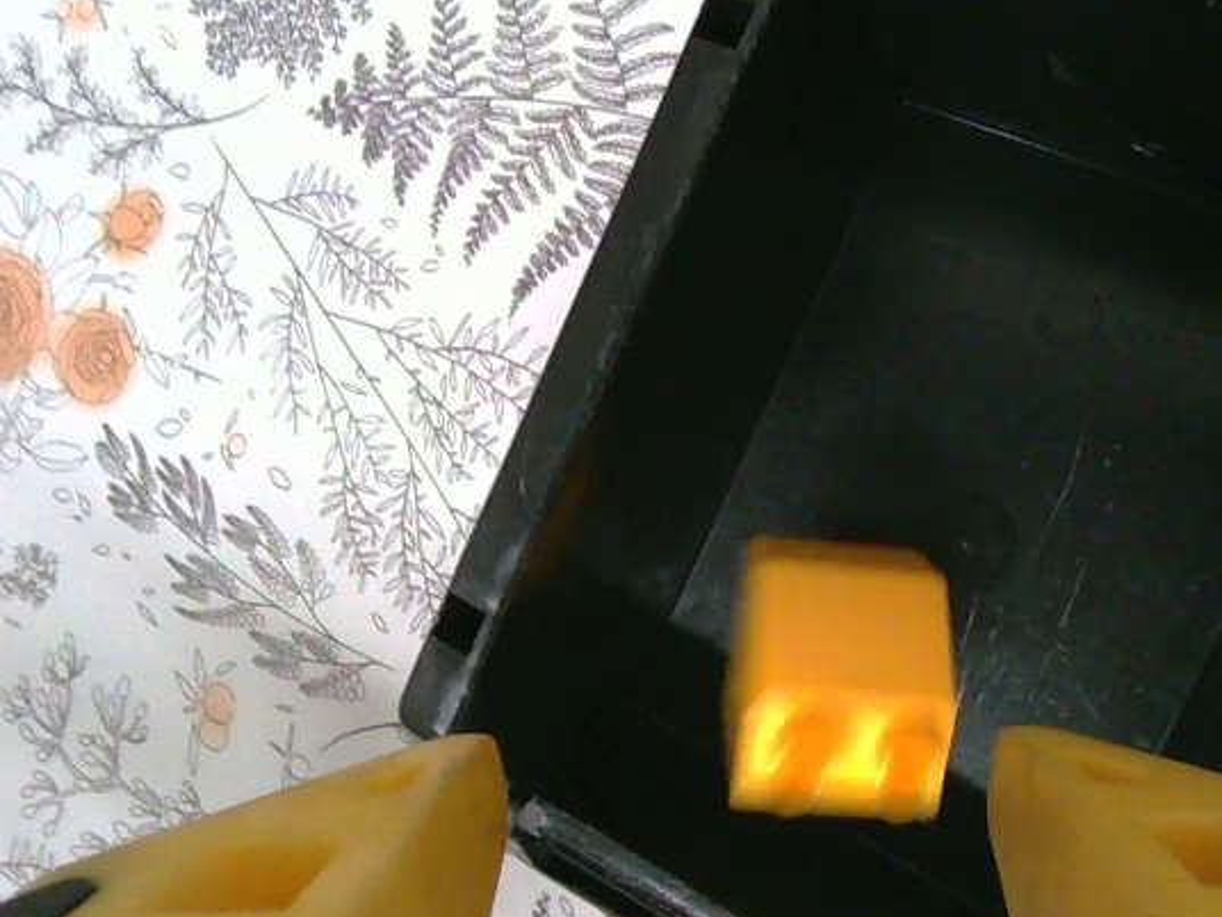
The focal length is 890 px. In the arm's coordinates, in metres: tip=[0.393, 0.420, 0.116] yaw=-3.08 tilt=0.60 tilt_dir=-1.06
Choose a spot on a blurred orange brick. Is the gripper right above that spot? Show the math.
Blurred orange brick: at (840, 674)
Spot straight below the gripper: (823, 697)
Offset right in the image: about 0.002 m
Offset up in the image: about 0.003 m
Image right, in the arm's axes = (cos(yaw), sin(yaw)) = (cos(-3.08), sin(-3.08)) = (-0.998, -0.062)
Image up, in the arm's axes = (-sin(yaw), cos(yaw)) = (0.062, -0.998)
Move = offset right * image right + offset up * image up = 0.002 * (-0.998, -0.062) + 0.003 * (0.062, -0.998) = (-0.002, -0.003) m
New position = tip + move = (0.393, 0.420) + (-0.002, -0.003) = (0.391, 0.417) m
Length of the move = sqrt((-0.002)^2 + (-0.003)^2) = 0.004 m
Lined up (within 0.02 m)? 0.004 < 0.02, so yes
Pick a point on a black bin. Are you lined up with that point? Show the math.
Black bin: at (1095, 322)
Spot straight below the gripper: (823, 697)
Offset right in the image: about 0.045 m
Offset up in the image: about 0.063 m
Image right, in the arm's axes = (cos(yaw), sin(yaw)) = (cos(-3.08), sin(-3.08)) = (-0.998, -0.062)
Image up, in the arm's axes = (-sin(yaw), cos(yaw)) = (0.062, -0.998)
Move = offset right * image right + offset up * image up = 0.045 * (-0.998, -0.062) + 0.063 * (0.062, -0.998) = (-0.041, -0.066) m
New position = tip + move = (0.393, 0.420) + (-0.041, -0.066) = (0.352, 0.354) m
Length of the move = sqrt((-0.041)^2 + (-0.066)^2) = 0.078 m
Lined up (within 0.02 m)? 0.078 >= 0.02, so no
